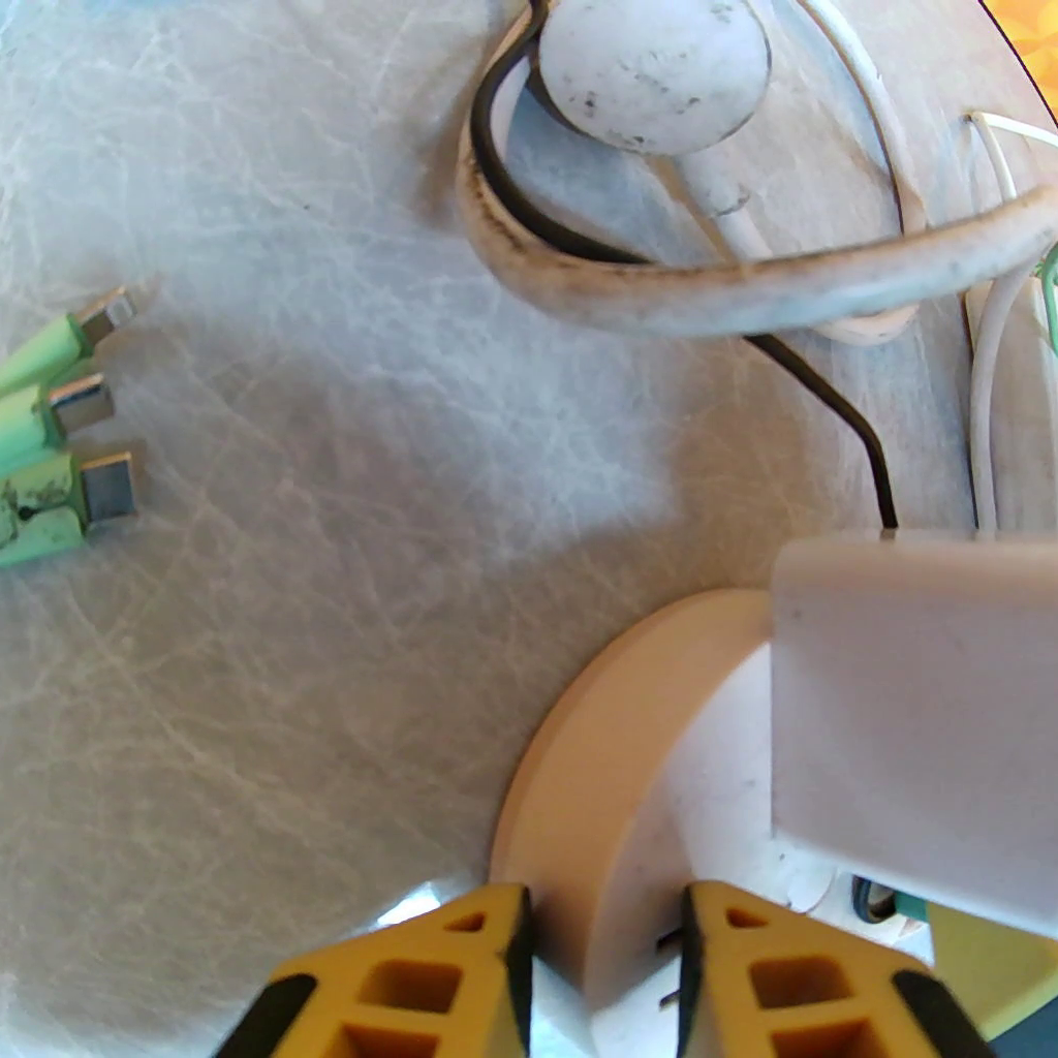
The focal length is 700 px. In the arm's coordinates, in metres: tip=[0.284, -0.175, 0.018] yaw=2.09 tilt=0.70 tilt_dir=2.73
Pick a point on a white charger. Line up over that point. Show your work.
White charger: at (942, 713)
Spot straight below the gripper: (547, 871)
Error right in the picture ≈ 0.030 m
Error up in the picture ≈ 0.028 m
Picture right, in the arm's axes = (cos(yaw), sin(yaw)) = (cos(2.09), sin(2.09)) = (-0.496, 0.868)
Picture up, in the arm's axes = (-sin(yaw), cos(yaw)) = (-0.868, -0.496)
Move = error right × picture right + error up × picture up = 0.030 × (-0.496, 0.868) + 0.028 × (-0.868, -0.496) = (-0.039, 0.012) m
New position = tip + move = (0.284, -0.175) + (-0.039, 0.012) = (0.245, -0.163) m
Length of the move = √((-0.039)² + 0.012²) = 0.041 m
Lined up before moving (within 0.02 m)? 0.041 ≥ 0.02, so no
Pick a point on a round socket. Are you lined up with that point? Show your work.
Round socket: at (592, 723)
Spot straight below the gripper: (547, 871)
Error right in the picture ≈ 0.008 m
Error up in the picture ≈ 0.022 m
Picture right, in the arm's axes = (cos(yaw), sin(yaw)) = (cos(2.09), sin(2.09)) = (-0.496, 0.868)
Picture up, in the arm's axes = (-sin(yaw), cos(yaw)) = (-0.868, -0.496)
Move = error right × picture right + error up × picture up = 0.008 × (-0.496, 0.868) + 0.022 × (-0.868, -0.496) = (-0.023, -0.004) m
New position = tip + move = (0.284, -0.175) + (-0.023, -0.004) = (0.261, -0.179) m
Length of the move = √((-0.023)² + (-0.004)²) = 0.023 m
Lined up (within 0.02 m)? 0.023 ≥ 0.02, so no
